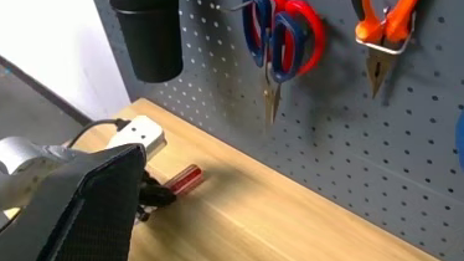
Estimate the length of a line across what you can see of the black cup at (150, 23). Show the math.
True span ≈ 6.7 cm
Opposite edges: (123, 33), (178, 14)
Span in pixels = √((178 − 123)² + (33 − 14)²) = 58 px
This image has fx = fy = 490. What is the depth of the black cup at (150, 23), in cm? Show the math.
Depth = focal length × true span / span in pixels = 490 × 6.7 / 58 = 56.6 cm
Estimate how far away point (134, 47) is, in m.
0.556
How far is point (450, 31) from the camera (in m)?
0.366
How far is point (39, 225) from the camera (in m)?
0.068
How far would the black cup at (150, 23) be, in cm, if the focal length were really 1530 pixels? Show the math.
Depth = focal length × true span / span in pixels = 1530 × 6.7 / 58 = 176.7 cm
